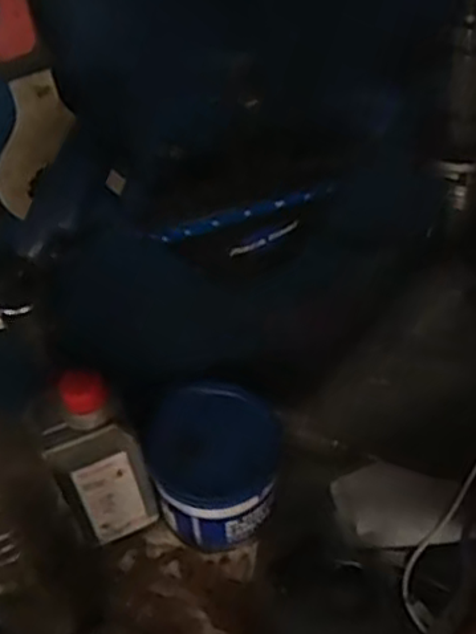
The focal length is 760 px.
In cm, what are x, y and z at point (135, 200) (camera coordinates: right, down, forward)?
(-6.2, -7.0, 45.7)

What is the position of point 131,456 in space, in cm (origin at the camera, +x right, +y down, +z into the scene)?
(-7.8, 10.2, 56.9)

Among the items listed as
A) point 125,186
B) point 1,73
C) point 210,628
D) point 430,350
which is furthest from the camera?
point 210,628

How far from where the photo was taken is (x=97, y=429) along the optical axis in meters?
0.538

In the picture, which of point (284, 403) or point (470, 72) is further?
point (284, 403)

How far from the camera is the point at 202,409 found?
1.980 ft

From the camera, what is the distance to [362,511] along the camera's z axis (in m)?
0.586

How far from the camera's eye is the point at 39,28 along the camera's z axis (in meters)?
0.391

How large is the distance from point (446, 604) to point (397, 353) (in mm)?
191

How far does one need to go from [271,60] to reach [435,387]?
0.878 feet

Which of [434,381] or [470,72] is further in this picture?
[434,381]

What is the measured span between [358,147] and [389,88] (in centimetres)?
5.9

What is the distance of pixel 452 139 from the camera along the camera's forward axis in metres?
0.482

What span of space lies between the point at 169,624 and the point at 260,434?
0.155 m

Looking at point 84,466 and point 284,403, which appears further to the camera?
point 284,403

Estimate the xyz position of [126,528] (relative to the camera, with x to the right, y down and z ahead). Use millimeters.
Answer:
(-90, 171, 634)

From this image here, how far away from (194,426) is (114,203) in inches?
8.09

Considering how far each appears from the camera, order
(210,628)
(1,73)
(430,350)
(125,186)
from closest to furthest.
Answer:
(1,73) → (125,186) → (430,350) → (210,628)

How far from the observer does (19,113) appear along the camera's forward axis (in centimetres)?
41.9

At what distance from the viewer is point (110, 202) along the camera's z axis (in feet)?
1.502

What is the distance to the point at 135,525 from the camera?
64.2 centimetres

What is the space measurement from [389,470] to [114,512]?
22.2 cm

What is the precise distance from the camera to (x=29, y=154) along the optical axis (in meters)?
0.440
